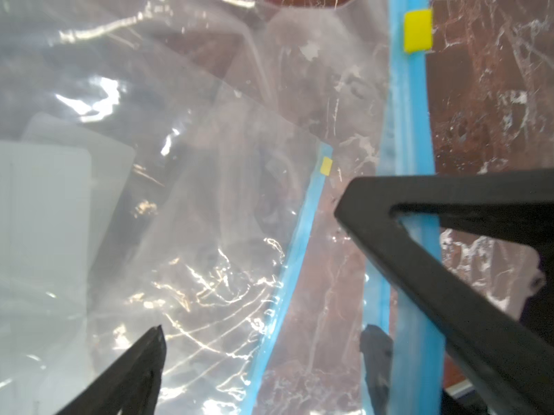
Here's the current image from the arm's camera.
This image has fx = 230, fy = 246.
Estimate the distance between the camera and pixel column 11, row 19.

The distance from the camera to pixel column 11, row 19 is 0.113 metres.

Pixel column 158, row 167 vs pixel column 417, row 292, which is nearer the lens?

Of pixel column 417, row 292 and pixel column 158, row 167, the one nearer the lens is pixel column 417, row 292.

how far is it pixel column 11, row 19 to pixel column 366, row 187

The distance of pixel column 11, row 19 from pixel column 366, row 187 is about 0.193 metres.

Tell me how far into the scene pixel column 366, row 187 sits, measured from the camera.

The distance from the camera to pixel column 366, row 187 is 0.076 metres.

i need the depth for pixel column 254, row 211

Relative to the camera, pixel column 254, row 211 sits at a depth of 0.181 metres.

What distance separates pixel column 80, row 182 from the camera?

The camera sees pixel column 80, row 182 at a depth of 0.129 metres.

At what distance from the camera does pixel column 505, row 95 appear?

From the look of it, pixel column 505, row 95 is 0.351 metres from the camera.

